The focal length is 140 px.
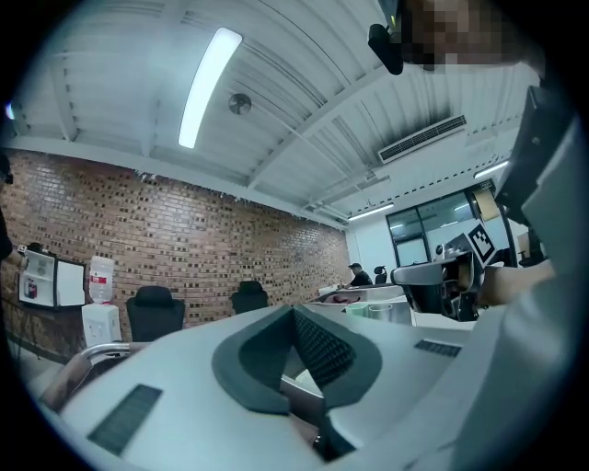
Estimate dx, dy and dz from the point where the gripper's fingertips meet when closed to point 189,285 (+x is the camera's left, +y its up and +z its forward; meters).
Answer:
(1.757, -0.780, 1.733)

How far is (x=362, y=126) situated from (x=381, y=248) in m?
4.75

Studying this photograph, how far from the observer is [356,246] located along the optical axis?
5.97 m

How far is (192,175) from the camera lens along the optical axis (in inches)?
89.17

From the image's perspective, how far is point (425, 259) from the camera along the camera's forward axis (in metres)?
4.25

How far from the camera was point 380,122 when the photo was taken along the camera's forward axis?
6.434 ft

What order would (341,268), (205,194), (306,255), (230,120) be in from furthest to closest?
(341,268) → (306,255) → (205,194) → (230,120)

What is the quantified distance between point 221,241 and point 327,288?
354.5cm

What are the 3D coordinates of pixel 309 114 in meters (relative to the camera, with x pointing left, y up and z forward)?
(-0.207, 1.988, 1.873)

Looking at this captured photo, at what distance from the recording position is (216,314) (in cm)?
202.0

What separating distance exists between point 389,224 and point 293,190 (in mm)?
4316

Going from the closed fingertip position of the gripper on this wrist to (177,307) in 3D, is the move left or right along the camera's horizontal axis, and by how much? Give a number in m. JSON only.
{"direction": "left", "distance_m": 1.349}

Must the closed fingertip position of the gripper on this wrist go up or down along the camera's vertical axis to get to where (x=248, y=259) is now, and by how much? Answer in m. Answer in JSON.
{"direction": "down", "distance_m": 0.478}

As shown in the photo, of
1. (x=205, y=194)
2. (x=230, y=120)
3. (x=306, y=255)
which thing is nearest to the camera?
(x=230, y=120)

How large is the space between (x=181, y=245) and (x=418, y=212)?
744.5 centimetres

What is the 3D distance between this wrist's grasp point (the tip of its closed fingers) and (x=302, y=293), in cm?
383.5

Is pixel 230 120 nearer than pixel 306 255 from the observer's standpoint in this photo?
Yes

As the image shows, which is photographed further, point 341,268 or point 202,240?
point 341,268

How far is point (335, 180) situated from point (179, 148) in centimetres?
380.9

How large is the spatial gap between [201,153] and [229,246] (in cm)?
202.3

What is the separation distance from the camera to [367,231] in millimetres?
5725

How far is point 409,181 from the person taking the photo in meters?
3.73

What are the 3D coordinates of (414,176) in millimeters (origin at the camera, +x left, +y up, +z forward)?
(-3722, 1852, 3439)

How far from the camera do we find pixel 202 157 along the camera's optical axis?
2.36 metres

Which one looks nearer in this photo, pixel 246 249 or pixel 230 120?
pixel 230 120

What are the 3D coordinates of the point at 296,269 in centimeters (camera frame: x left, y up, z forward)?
(0.9, -94.0, 367.8)

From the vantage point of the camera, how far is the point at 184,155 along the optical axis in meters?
2.16
